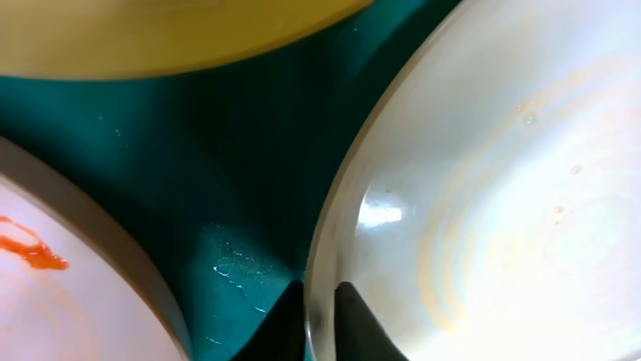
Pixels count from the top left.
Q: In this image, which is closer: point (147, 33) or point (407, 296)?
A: Point (147, 33).
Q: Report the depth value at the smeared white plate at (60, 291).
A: 9.0cm.
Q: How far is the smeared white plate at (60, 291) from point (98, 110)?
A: 5.4cm.
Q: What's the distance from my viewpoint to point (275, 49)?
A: 7.1cm.
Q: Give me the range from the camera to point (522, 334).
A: 12.2cm.
